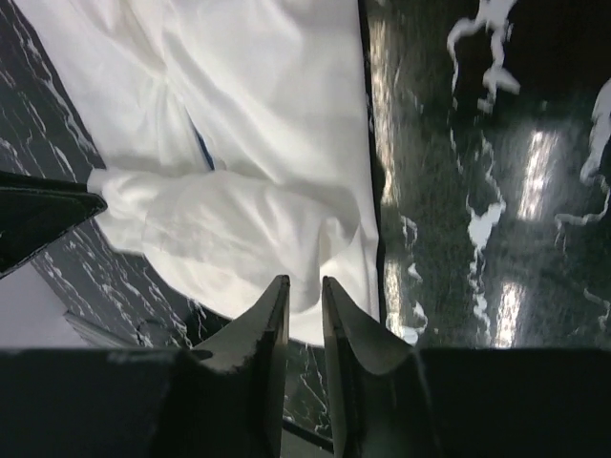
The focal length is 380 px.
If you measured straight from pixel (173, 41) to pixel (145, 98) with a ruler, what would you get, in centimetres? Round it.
7 cm
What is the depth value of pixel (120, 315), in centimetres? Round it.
58 cm
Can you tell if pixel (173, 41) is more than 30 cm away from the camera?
no
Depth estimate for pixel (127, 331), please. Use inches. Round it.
24 in
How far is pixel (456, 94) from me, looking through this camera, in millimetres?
152 mm
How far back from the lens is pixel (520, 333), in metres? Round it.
0.21 m
